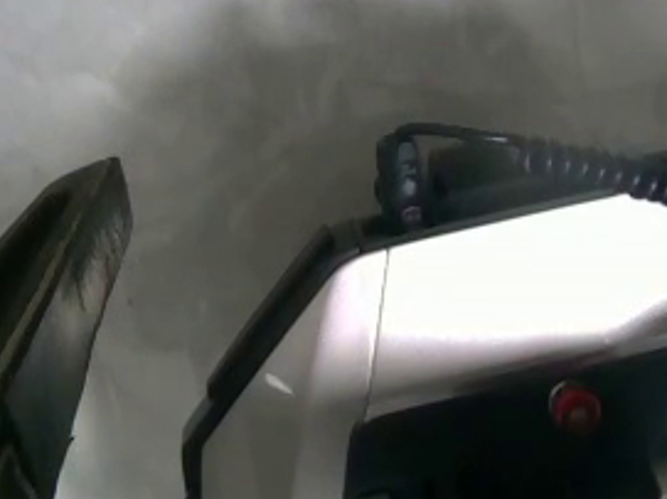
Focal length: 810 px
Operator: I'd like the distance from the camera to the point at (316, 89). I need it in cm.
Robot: ~62.6 centimeters
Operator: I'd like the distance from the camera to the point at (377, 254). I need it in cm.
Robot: ~41.7 centimeters
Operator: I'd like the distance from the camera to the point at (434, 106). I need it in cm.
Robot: ~63.4 centimeters
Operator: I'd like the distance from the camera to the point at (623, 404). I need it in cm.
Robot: ~45.5 centimeters
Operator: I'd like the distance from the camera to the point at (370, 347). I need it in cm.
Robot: ~43.4 centimeters
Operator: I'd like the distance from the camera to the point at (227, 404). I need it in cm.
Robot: ~45.8 centimeters
